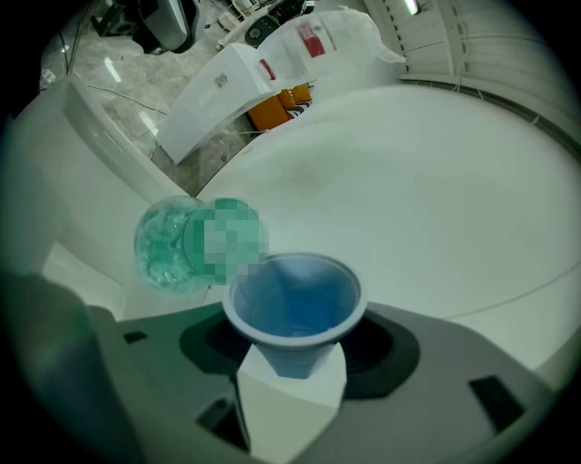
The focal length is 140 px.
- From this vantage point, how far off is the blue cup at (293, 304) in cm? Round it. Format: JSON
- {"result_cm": 10}
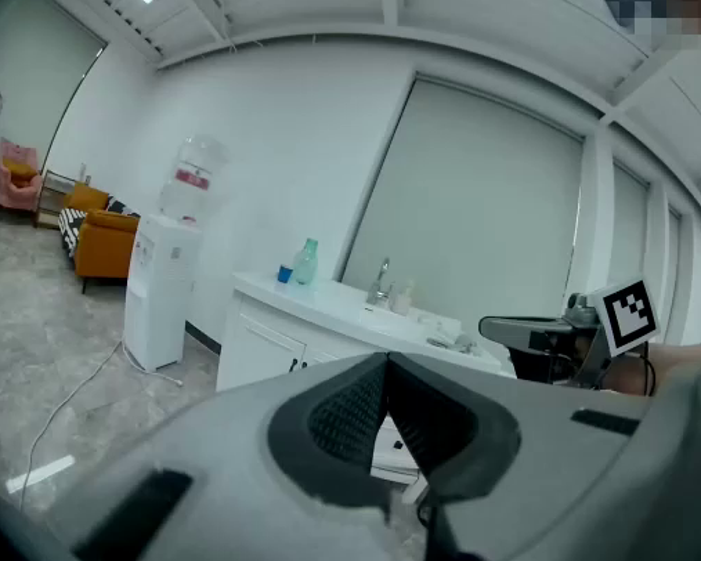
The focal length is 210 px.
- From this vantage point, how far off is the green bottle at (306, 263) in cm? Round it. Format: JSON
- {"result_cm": 108}
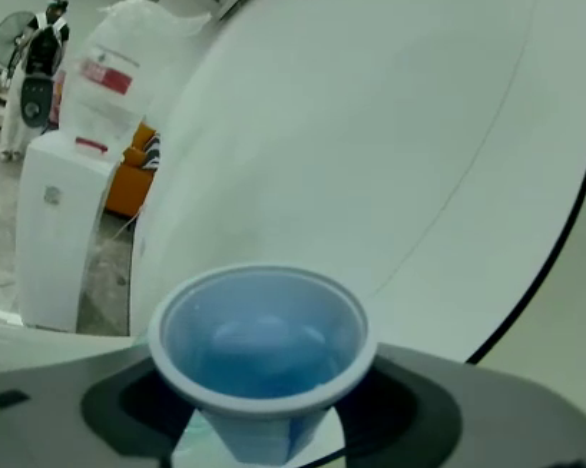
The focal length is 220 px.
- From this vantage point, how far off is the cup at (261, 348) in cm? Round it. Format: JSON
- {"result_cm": 10}
